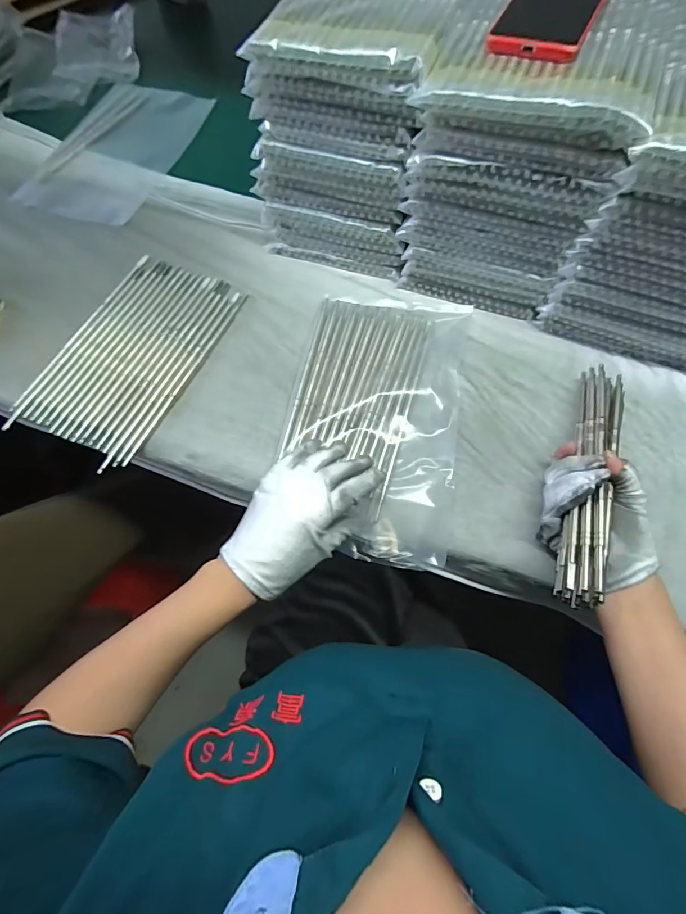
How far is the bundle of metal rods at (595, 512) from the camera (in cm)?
39.5
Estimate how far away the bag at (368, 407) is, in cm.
47.0
